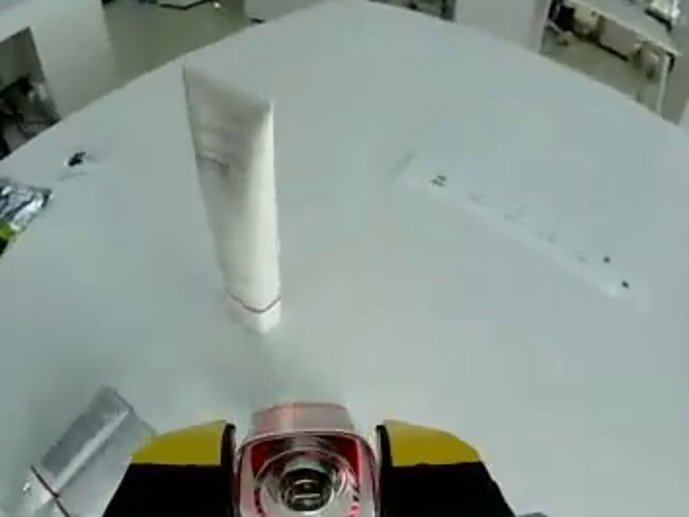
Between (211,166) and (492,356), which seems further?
(492,356)

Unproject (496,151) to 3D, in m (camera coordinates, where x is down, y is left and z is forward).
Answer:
(-0.128, -0.187, 0.468)

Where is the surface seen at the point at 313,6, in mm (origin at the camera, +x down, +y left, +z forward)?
(-559, 59, 796)

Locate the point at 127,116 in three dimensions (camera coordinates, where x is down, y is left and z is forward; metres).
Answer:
(-0.190, 0.285, 0.471)

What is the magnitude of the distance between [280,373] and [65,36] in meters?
1.971

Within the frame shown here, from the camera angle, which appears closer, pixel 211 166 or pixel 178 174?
pixel 211 166

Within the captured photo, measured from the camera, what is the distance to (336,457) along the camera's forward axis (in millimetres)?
91

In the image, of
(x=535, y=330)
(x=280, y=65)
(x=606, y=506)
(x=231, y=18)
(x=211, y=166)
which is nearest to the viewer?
(x=211, y=166)

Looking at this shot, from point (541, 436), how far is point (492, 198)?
24.7 cm

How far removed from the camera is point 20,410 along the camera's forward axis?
0.729 ft

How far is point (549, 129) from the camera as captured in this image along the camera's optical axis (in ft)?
1.715

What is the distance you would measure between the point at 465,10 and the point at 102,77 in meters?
1.914

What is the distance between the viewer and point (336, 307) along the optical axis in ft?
1.027

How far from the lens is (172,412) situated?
0.246 meters

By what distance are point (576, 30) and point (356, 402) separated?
4.685 metres

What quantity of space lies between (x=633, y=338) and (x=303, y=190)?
1.148 feet

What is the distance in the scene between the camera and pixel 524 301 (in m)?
0.329

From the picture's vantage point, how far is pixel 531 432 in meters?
0.257

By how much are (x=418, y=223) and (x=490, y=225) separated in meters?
0.075

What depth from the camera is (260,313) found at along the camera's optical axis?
10.74 inches

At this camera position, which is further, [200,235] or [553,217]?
[553,217]

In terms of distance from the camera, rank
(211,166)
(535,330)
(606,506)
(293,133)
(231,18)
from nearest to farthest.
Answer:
(211,166) < (606,506) < (535,330) < (293,133) < (231,18)

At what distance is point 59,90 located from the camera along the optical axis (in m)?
1.506
